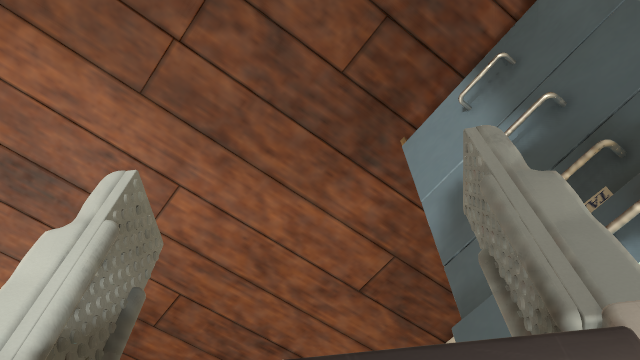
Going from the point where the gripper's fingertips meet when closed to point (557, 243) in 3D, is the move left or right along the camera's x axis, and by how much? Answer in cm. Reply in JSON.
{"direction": "right", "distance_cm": 4.9}

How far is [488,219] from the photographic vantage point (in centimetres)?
12.7

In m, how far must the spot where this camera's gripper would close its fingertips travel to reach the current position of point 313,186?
1.21

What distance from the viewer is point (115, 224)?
126 mm

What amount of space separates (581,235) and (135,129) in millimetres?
1293

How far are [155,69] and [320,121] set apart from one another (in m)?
0.41

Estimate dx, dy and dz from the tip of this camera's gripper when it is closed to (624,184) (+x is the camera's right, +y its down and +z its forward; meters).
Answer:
(0.376, 0.003, 0.462)

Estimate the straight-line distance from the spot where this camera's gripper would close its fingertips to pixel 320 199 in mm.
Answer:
1227

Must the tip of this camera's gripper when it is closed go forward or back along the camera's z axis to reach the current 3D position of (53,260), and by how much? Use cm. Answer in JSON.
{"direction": "back", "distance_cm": 4.2}

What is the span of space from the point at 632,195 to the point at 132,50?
3.430ft

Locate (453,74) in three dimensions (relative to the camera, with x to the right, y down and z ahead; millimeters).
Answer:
(320, -253, 1211)

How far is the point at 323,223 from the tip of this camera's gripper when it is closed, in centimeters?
127.1

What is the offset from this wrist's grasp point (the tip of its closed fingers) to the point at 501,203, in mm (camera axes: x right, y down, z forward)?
(44, 2, -44)

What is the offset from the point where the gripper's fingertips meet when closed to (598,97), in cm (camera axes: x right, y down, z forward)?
(41.2, -12.3, 58.5)

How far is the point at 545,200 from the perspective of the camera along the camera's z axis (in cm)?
10.6

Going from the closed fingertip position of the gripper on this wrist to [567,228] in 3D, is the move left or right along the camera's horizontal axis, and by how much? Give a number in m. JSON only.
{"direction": "right", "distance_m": 0.052}

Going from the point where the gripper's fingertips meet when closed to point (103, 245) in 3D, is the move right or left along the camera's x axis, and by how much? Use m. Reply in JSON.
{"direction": "left", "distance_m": 0.046}

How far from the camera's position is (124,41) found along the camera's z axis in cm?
116.5

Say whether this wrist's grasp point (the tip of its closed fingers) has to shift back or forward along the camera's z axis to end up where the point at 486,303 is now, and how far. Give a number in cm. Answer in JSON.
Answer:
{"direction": "forward", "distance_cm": 49.8}

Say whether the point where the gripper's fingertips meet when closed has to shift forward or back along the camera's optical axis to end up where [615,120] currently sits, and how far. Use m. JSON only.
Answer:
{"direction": "forward", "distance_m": 0.532}
